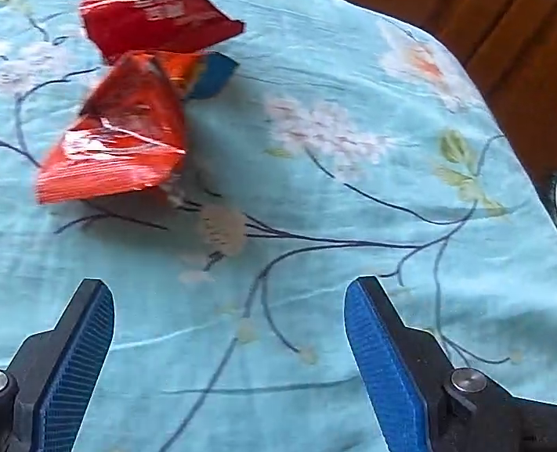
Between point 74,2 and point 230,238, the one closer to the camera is point 230,238.
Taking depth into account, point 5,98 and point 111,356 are 13.5 cm apart.
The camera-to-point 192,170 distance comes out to 23.1 cm.
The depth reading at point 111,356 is 17.0 cm.
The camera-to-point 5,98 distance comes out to 21.0 cm.
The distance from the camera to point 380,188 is 27.5 cm.
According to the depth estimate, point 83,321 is 9.7 cm from the camera.
